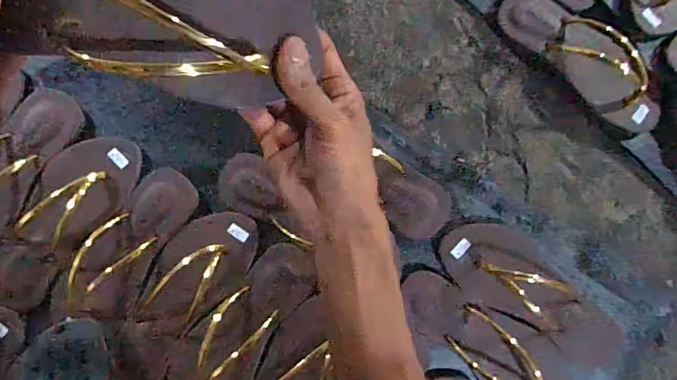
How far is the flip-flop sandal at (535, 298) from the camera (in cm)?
53.5
